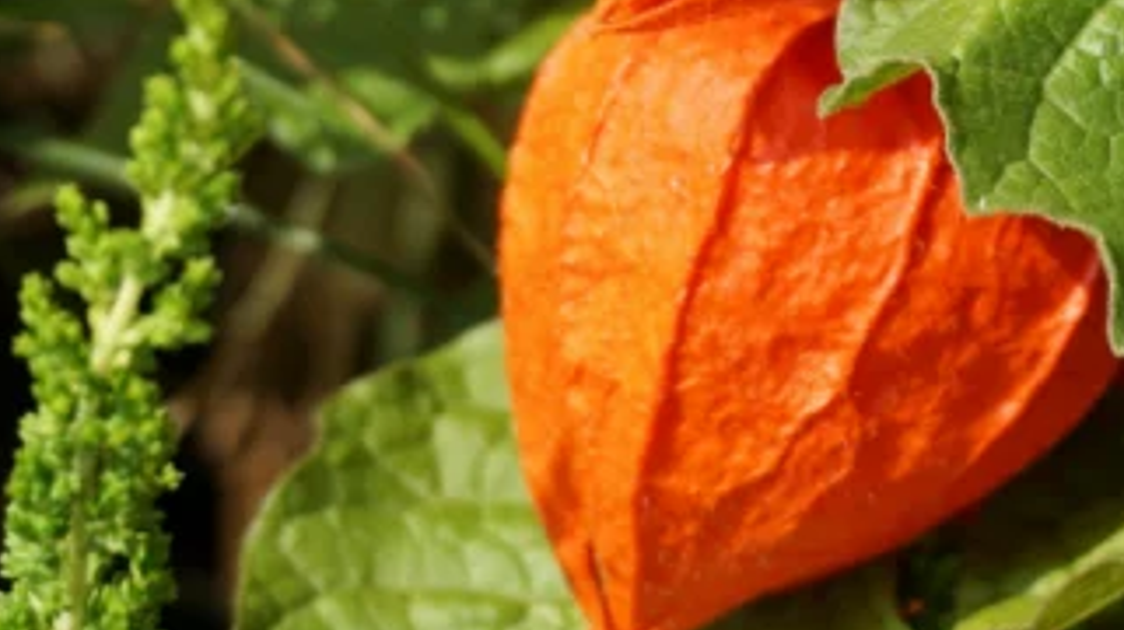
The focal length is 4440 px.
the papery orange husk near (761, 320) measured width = 4.5 cm
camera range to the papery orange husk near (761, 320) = 32.7 cm
